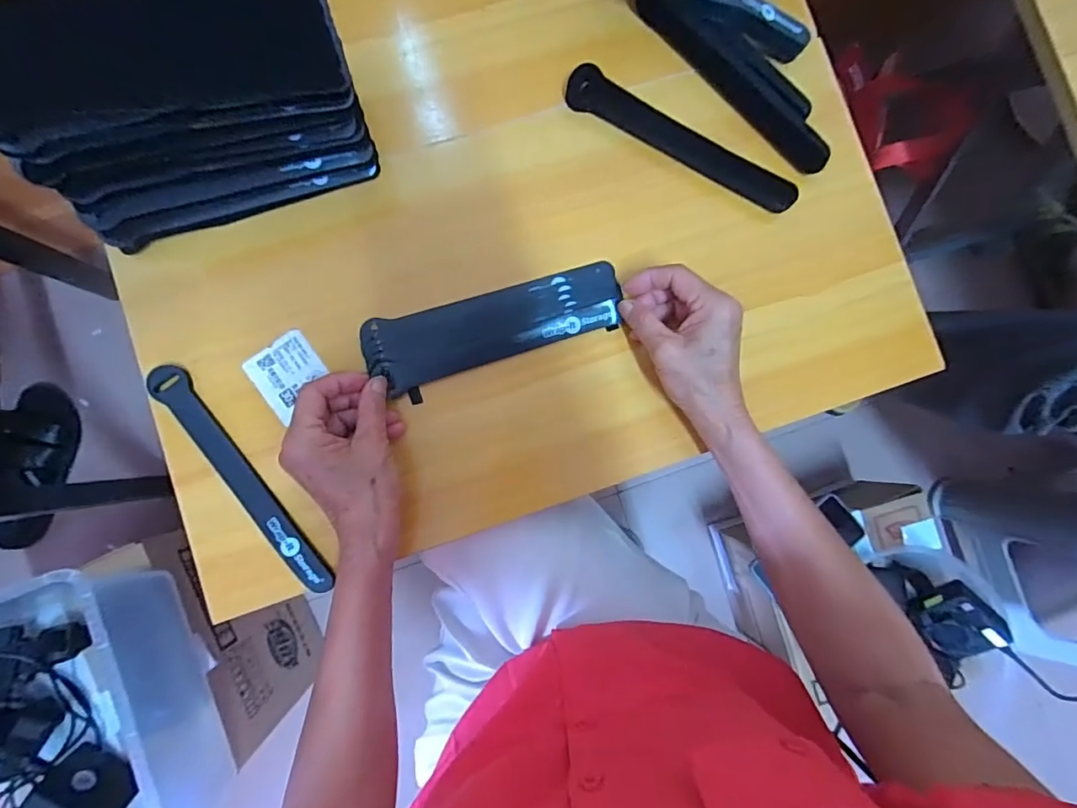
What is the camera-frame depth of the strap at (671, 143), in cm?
40.8
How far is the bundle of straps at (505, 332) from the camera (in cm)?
38.2
